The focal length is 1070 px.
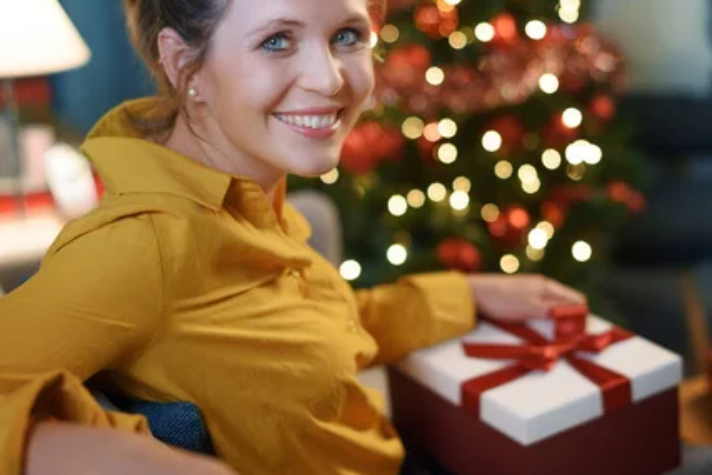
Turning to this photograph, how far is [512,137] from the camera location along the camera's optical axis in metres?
2.65

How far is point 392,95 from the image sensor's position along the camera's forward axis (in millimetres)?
2437

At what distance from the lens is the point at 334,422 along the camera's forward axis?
114cm

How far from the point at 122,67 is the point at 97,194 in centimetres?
98

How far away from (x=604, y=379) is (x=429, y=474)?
0.84 feet

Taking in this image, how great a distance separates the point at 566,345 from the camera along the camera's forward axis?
4.48ft

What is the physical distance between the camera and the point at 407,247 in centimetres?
254

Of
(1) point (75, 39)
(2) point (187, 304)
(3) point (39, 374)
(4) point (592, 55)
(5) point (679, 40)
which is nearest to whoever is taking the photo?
(3) point (39, 374)

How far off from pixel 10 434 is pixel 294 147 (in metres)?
0.42

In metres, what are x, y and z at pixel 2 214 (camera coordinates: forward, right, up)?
(2.18, -0.72, 0.05)

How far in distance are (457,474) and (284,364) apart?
436 millimetres

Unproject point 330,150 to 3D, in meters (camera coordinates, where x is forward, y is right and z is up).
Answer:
(1.08, -0.03, 0.09)

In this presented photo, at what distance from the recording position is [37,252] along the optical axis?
1964 mm

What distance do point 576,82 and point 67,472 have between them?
6.93 ft

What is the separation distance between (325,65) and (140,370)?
34 centimetres

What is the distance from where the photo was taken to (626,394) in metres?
1.30

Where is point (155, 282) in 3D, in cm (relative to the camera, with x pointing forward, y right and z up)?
(93, -17, -4)

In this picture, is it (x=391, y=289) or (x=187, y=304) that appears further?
(x=391, y=289)

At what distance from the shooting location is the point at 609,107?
8.97 feet

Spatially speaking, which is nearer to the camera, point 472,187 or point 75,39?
point 75,39

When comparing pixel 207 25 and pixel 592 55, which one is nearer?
pixel 207 25

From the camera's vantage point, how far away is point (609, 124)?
9.44ft

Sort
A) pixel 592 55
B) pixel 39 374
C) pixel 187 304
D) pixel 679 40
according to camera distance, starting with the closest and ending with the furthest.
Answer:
1. pixel 39 374
2. pixel 187 304
3. pixel 592 55
4. pixel 679 40
